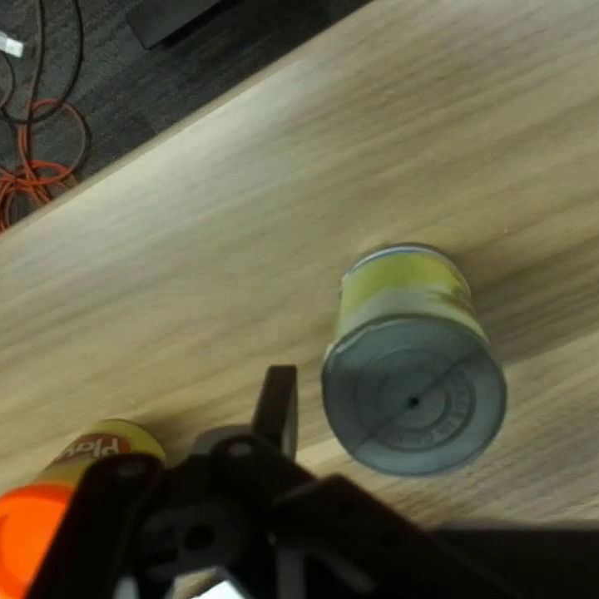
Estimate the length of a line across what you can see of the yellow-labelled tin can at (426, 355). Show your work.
Real size ≈ 4.2 cm
Edge pixels: (324, 395), (484, 333)
Apparent size = √((484 − 324)² + (395 − 333)²) = 172 px
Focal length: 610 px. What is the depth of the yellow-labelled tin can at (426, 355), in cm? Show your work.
Depth = focal length × real size ÷ apparent size = 610 × 4.2 ÷ 172 = 14.9 cm
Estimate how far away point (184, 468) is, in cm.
11.7
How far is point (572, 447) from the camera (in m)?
0.223
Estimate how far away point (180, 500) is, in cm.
10.9
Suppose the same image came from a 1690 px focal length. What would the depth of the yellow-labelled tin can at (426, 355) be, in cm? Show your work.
Depth = focal length × real size ÷ apparent size = 1690 × 4.2 ÷ 172 = 41.3 cm
